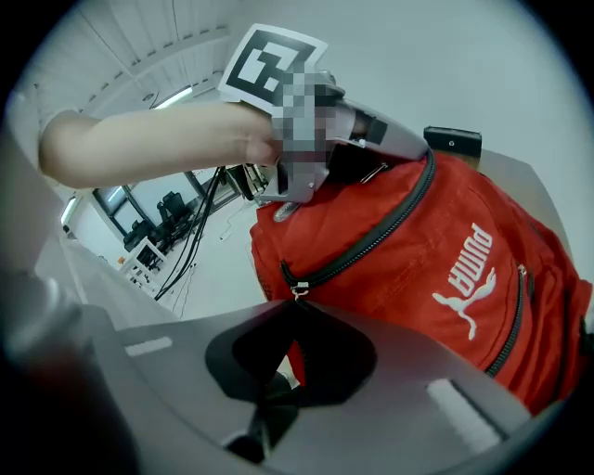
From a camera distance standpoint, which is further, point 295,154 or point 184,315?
point 184,315

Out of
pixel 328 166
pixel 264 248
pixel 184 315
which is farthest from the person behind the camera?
pixel 184 315

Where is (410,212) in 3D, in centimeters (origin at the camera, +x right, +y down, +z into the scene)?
(8.7, -1.7, 9.0)

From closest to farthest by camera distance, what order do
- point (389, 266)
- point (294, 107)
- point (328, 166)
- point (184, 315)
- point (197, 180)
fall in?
point (294, 107) → point (389, 266) → point (328, 166) → point (184, 315) → point (197, 180)

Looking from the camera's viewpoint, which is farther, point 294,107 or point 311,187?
point 311,187

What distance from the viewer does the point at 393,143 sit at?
93 mm

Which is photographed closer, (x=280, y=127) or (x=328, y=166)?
(x=280, y=127)

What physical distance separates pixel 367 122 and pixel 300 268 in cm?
13.9

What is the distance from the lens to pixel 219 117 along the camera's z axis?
80mm

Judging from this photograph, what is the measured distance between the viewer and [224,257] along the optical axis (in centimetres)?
168.9

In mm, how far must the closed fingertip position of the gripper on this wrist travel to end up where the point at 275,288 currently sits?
45

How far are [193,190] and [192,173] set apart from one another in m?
0.469

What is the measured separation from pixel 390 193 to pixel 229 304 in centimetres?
143.1

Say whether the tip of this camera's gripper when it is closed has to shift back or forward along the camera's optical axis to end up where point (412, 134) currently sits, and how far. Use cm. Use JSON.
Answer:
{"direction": "back", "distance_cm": 2.3}

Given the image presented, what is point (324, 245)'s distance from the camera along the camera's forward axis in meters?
0.119

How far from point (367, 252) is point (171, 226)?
4718mm

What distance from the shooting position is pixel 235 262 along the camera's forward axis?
1549 mm

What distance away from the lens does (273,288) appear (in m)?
0.149

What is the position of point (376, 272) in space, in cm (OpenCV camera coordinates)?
(6.0, 2.9, 9.8)

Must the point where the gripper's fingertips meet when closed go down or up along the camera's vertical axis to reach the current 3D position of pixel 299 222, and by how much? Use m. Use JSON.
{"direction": "up", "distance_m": 0.066}

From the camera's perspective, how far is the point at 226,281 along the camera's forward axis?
136.6cm

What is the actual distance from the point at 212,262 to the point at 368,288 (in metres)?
2.046

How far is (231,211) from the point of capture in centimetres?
276.5

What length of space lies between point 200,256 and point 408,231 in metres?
2.485

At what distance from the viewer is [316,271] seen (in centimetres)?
12.9

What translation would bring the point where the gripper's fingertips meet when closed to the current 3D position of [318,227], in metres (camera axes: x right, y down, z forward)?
(0.027, -0.060, 0.026)

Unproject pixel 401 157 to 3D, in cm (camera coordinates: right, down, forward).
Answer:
(9.7, -7.2, 10.4)
